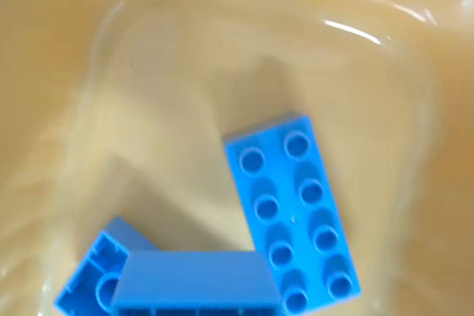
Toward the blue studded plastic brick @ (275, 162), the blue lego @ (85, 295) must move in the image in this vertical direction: up.
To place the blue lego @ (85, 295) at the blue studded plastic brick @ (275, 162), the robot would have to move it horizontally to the right in the image.
